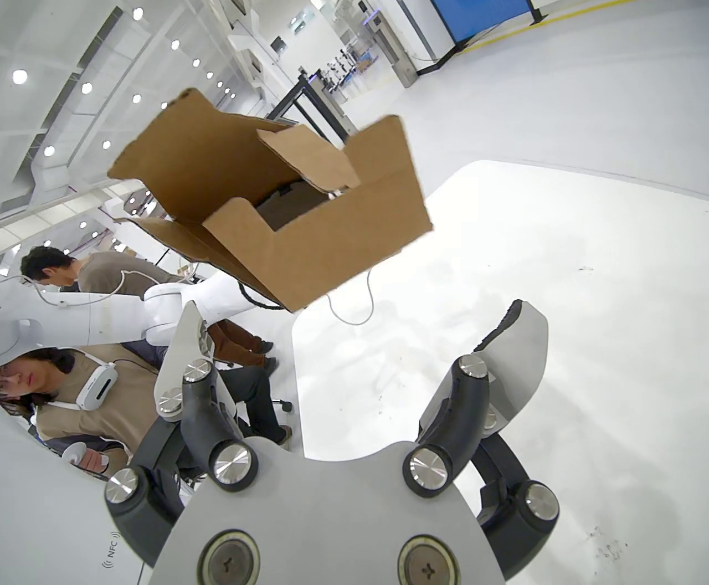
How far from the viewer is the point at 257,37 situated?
14.581 feet

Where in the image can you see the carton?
(332, 244)

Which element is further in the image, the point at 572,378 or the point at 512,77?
the point at 512,77

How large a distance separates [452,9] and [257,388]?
431.6 centimetres

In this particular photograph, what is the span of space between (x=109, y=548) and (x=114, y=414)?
2.334 feet

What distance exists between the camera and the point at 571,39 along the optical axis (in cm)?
158.4

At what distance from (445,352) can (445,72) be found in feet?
13.401

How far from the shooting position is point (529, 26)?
2155mm

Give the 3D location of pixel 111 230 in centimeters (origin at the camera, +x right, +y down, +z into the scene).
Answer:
(-381.9, -99.6, 448.6)

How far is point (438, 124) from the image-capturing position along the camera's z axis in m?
2.348

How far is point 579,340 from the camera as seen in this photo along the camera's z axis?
0.834ft

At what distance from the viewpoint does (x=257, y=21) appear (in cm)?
430.9

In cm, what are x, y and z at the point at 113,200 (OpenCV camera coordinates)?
(-386.4, -153.2, 456.4)

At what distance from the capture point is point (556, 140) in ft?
4.003

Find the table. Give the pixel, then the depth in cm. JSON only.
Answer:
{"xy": [554, 248], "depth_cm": 32.5}

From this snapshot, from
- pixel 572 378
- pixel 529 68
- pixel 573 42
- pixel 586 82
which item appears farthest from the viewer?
pixel 529 68

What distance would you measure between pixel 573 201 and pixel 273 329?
2313mm

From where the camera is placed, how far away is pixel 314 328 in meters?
0.639

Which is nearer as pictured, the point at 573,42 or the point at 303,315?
the point at 303,315
